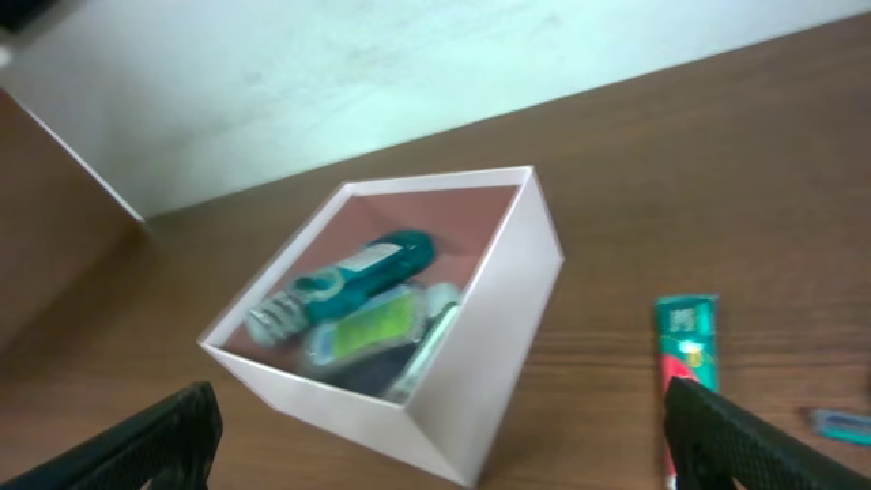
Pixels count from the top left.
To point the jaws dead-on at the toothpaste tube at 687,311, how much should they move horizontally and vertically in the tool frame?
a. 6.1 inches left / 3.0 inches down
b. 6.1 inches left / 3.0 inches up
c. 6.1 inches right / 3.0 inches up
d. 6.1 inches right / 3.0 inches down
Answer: d.
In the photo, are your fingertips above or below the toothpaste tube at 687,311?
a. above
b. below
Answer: b.
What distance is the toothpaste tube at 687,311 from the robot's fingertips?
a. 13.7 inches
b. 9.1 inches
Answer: b.
